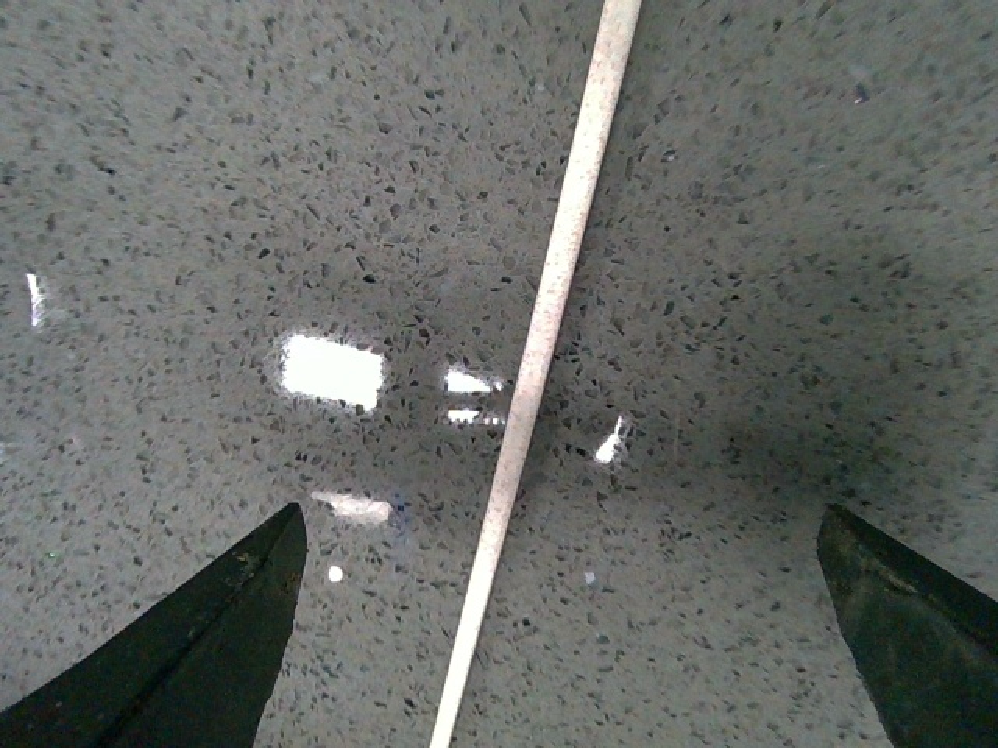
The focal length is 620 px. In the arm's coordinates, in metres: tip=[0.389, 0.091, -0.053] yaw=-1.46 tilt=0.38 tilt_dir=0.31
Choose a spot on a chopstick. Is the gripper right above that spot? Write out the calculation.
Chopstick: at (541, 342)
Going straight down, the gripper lands at: (547, 444)
Gap right in the image ≈ -0.002 m
Gap up in the image ≈ 0.025 m
Image right, in the arm's axes = (cos(yaw), sin(yaw)) = (cos(-1.46), sin(-1.46)) = (0.111, -0.994)
Image up, in the arm's axes = (-sin(yaw), cos(yaw)) = (0.994, 0.111)
Move = gap right × image right + gap up × image up = -0.002 × (0.111, -0.994) + 0.025 × (0.994, 0.111) = (0.025, 0.005) m
New position = tip + move = (0.389, 0.091) + (0.025, 0.005) = (0.414, 0.096) m
Length of the move = √(0.025² + 0.005²) = 0.025 m
Lined up (within 0.02 m)? 0.025 ≥ 0.02, so no
